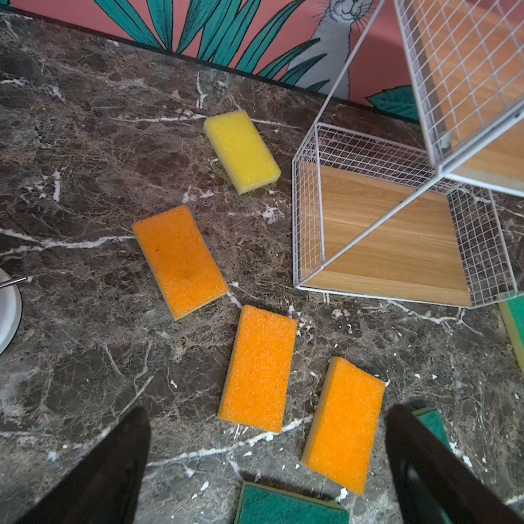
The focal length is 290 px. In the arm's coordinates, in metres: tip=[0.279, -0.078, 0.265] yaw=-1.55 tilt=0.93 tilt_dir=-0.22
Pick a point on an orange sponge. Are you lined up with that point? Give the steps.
Orange sponge: at (191, 280)
Where the gripper would land, going straight down: (193, 403)
Offset right in the image ≈ -0.017 m
Offset up in the image ≈ 0.120 m
Image right, in the arm's axes = (cos(yaw), sin(yaw)) = (cos(-1.55), sin(-1.55)) = (0.021, -1.000)
Image up, in the arm's axes = (-sin(yaw), cos(yaw)) = (1.000, 0.021)
Move = offset right * image right + offset up * image up = -0.017 * (0.021, -1.000) + 0.120 * (1.000, 0.021) = (0.120, 0.020) m
New position = tip + move = (0.279, -0.078) + (0.120, 0.020) = (0.399, -0.058) m
Length of the move = sqrt(0.120^2 + 0.020^2) = 0.122 m
Lined up (within 0.02 m)? 0.122 >= 0.02, so no
